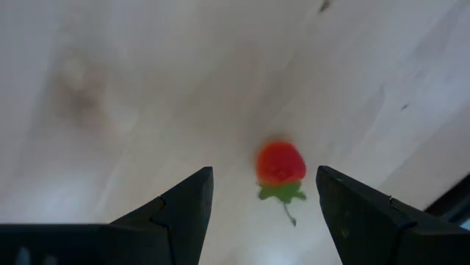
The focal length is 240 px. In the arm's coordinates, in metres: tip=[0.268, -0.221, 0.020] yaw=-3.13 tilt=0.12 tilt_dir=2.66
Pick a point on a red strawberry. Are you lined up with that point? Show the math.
Red strawberry: pixel (280, 163)
Spot straight below the gripper: (250, 151)
Gap right in the image ≈ 0.016 m
Gap up in the image ≈ -0.005 m
Image right, in the arm's axes = (cos(yaw), sin(yaw)) = (cos(-3.13), sin(-3.13)) = (-1.000, -0.012)
Image up, in the arm's axes = (-sin(yaw), cos(yaw)) = (0.012, -1.000)
Move = gap right · image right + gap up · image up = 0.016 · (-1.000, -0.012) + (-0.005) · (0.012, -1.000) = (-0.016, 0.005) m
Target = tip + move = (0.268, -0.221) + (-0.016, 0.005) = (0.252, -0.216) m
Distance to move = √((-0.016)² + 0.005²) = 0.017 m
Lined up (within 0.02 m)? 0.017 < 0.02, so yes
